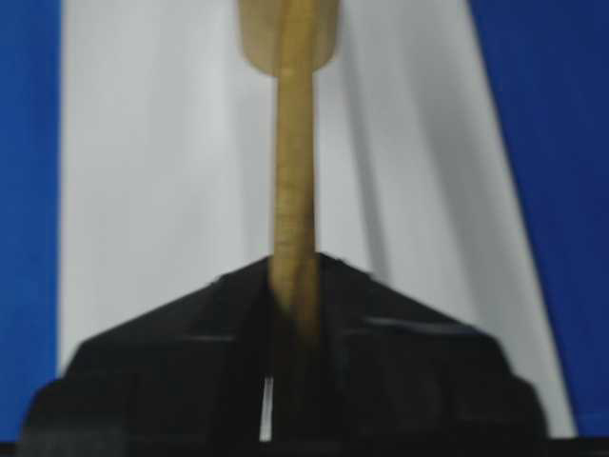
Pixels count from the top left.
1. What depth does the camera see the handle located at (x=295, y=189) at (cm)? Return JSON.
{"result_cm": 13}
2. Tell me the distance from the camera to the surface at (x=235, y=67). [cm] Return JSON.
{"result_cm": 35}
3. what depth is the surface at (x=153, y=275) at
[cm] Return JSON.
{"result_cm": 30}
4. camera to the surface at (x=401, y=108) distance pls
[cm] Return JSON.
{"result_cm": 34}
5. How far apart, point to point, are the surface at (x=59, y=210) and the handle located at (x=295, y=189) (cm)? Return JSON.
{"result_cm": 23}
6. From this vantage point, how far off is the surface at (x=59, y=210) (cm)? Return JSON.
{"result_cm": 32}
